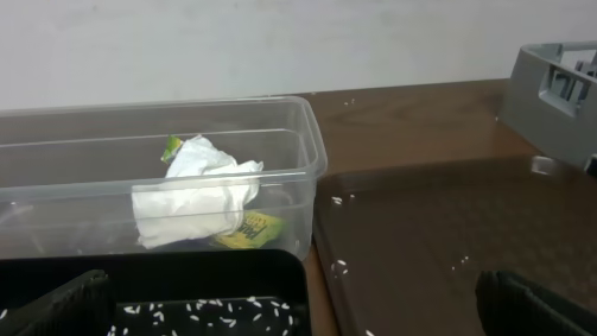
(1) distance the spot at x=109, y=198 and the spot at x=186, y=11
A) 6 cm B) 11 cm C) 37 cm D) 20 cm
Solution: C
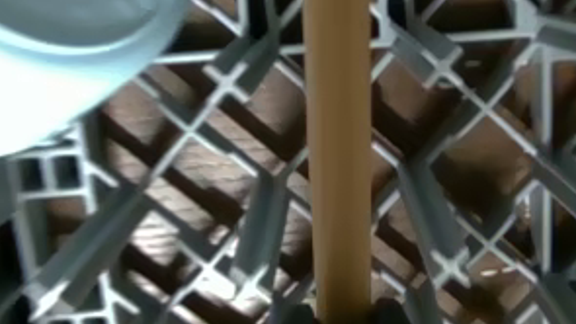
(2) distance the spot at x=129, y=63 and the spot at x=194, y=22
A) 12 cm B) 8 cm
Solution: B
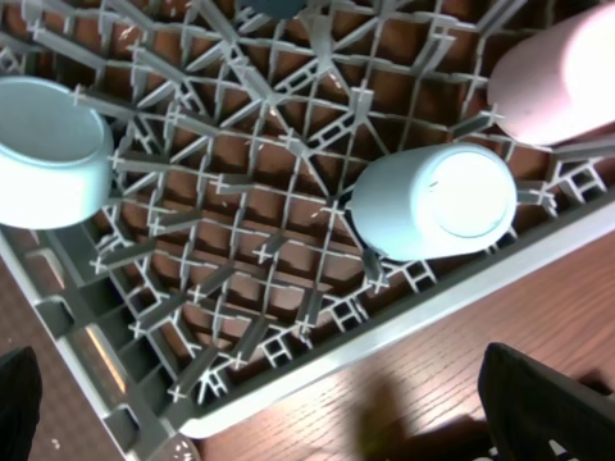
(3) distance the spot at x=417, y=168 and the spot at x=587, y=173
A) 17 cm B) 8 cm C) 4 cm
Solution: A
